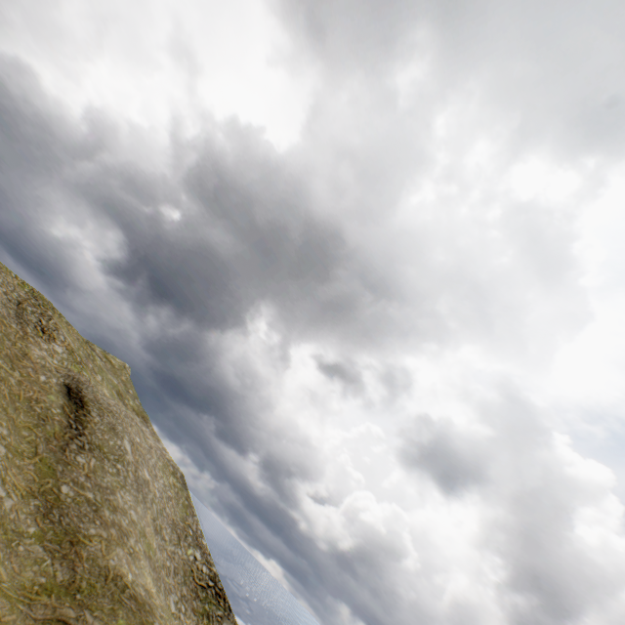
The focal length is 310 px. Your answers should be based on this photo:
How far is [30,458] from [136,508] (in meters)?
11.0

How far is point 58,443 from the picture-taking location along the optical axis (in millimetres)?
24094

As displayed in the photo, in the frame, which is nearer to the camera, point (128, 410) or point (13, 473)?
point (13, 473)

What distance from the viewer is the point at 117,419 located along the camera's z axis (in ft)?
110

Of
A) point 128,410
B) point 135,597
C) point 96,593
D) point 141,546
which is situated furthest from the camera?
point 128,410

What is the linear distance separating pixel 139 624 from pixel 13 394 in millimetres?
18441

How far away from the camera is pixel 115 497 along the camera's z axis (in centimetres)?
2555

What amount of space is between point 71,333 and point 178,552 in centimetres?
3189

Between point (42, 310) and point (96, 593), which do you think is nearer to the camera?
point (96, 593)

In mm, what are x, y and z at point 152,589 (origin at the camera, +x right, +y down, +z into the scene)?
(-10993, 19061, 21516)

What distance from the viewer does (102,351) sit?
6009 centimetres

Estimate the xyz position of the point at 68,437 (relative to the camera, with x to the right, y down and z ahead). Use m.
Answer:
(-19.92, 10.26, 25.55)

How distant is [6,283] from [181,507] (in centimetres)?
3423

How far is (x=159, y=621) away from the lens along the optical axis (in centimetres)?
1908

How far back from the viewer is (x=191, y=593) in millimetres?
33562

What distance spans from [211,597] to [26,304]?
39472 mm

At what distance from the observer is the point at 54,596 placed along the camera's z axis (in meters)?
15.4

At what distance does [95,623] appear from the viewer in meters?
15.6

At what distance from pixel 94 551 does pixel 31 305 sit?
3070cm

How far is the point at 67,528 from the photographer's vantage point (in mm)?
19031

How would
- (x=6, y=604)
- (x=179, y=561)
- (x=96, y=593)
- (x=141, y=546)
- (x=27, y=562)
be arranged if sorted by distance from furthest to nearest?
1. (x=179, y=561)
2. (x=141, y=546)
3. (x=96, y=593)
4. (x=27, y=562)
5. (x=6, y=604)

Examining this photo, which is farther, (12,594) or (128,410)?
(128,410)

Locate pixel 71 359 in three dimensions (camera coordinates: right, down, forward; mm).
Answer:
(-28670, 5641, 37219)
